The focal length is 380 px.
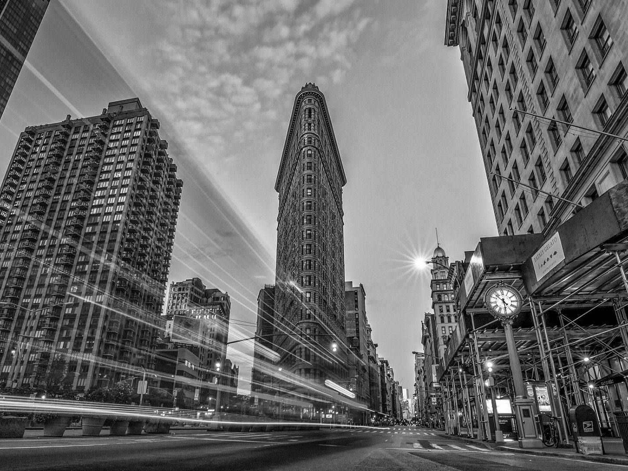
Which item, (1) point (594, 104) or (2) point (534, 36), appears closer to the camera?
(1) point (594, 104)

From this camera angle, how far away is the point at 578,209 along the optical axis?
24.9 metres

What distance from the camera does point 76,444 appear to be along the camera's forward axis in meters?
10.2

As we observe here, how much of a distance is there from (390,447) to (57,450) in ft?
39.2

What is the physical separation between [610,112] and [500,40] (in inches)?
703

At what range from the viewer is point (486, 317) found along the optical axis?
24851 millimetres

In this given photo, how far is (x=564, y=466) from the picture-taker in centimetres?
838

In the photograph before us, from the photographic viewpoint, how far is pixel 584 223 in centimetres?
1314

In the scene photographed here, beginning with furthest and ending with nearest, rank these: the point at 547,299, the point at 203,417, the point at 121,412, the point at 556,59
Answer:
the point at 203,417 > the point at 556,59 > the point at 121,412 > the point at 547,299

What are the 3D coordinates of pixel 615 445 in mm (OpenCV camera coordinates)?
(11964, 8397, 16169)

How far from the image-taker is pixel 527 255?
63.2ft

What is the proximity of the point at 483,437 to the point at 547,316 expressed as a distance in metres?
10.9

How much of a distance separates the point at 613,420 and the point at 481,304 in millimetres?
12236

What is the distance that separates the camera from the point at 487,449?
1642cm

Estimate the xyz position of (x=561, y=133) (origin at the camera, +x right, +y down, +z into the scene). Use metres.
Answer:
(16.22, -6.74, 26.44)

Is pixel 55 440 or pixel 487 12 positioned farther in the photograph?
pixel 487 12

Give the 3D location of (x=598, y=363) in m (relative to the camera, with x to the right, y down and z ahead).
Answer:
(13.78, 6.25, 19.68)

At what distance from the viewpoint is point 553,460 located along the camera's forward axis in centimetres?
1035

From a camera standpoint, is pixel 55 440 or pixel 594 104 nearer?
pixel 55 440

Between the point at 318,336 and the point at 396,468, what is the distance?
241 feet

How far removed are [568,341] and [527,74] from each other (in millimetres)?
19837

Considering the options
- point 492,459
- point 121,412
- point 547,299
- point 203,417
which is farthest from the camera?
point 203,417

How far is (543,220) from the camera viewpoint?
30.6 m
